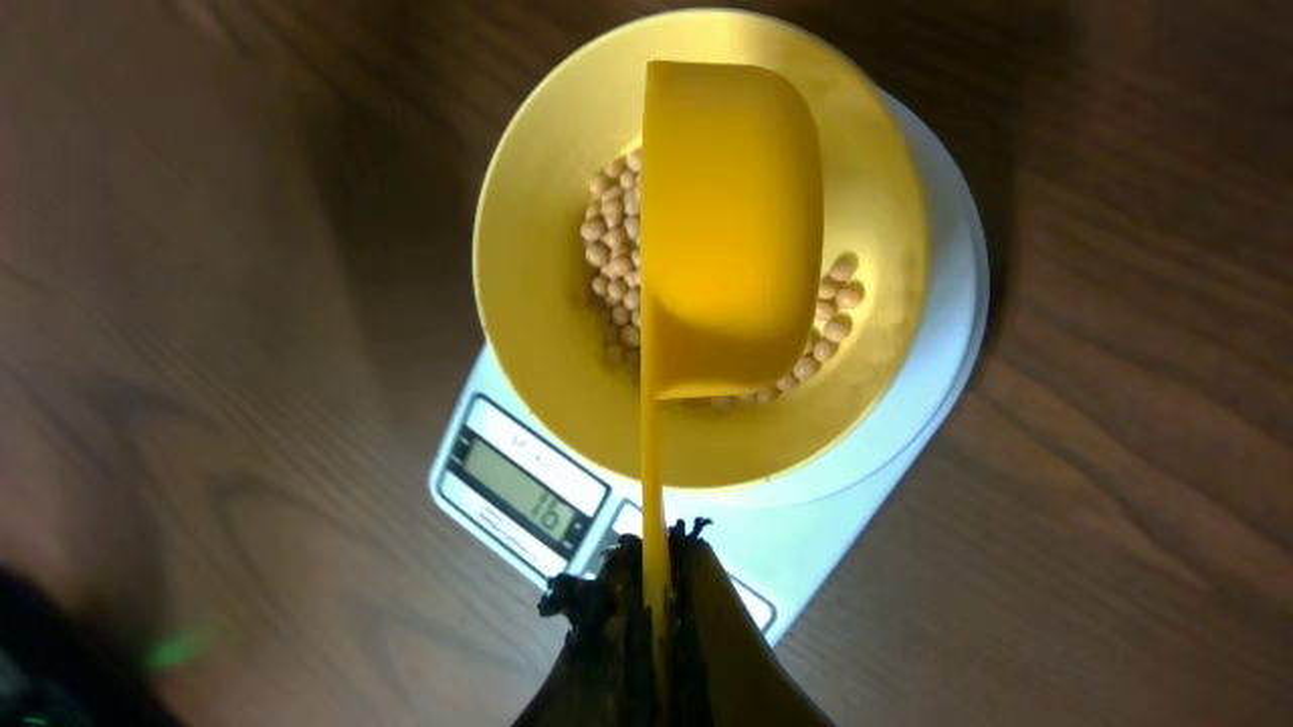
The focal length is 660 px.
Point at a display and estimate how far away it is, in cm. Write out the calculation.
Location: (487, 465)
Endpoints: (469, 451), (566, 527)
Size in the image = sqrt((566 - 469)**2 + (527 - 451)**2) = 123 px
Physical size ~ 5.1 cm
Depth = focal length * physical size / size in the image = 660 * 5.1 / 123 = 27.4 cm
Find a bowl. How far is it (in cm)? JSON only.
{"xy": [738, 445], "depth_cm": 18.3}
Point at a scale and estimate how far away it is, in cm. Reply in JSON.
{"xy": [546, 505], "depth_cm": 26.0}
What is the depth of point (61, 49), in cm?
35.5
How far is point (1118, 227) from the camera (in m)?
0.201
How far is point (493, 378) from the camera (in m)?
0.259
